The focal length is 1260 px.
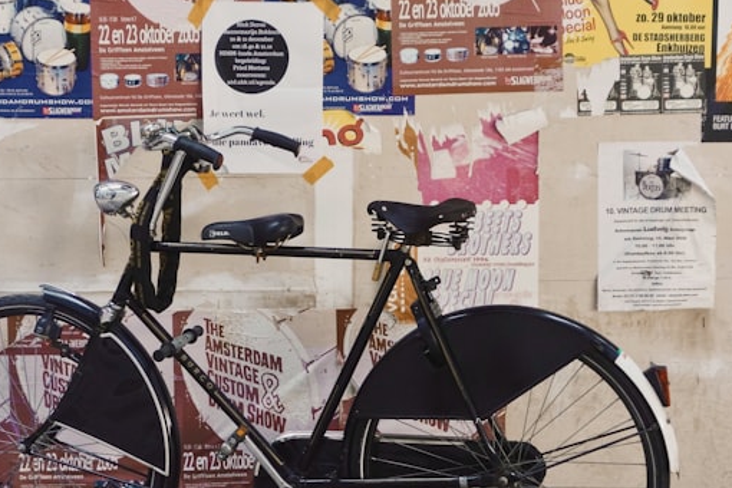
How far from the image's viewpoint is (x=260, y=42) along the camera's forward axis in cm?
405

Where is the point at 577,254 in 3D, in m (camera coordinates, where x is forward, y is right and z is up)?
(4.19, 0.69, -0.03)

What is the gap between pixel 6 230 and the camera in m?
4.07

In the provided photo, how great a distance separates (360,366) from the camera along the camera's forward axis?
4.16m

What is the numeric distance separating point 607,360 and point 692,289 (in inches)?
25.5

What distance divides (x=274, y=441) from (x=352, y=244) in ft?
2.24

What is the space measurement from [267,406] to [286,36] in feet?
4.01

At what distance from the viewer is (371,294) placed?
4.14 metres

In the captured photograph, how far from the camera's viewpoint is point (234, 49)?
4.04 meters

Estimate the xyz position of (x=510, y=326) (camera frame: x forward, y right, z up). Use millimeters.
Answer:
(3728, 422, -242)

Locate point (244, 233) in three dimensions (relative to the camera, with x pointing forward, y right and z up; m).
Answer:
(3.67, -0.35, 0.03)

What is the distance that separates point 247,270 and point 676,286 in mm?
1411

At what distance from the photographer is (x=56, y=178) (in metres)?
4.06

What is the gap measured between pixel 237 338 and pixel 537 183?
1.11m

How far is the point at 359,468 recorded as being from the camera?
12.6 feet

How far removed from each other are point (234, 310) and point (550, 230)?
107 centimetres

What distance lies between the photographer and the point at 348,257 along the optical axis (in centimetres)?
376

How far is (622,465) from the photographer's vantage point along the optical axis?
4249 millimetres
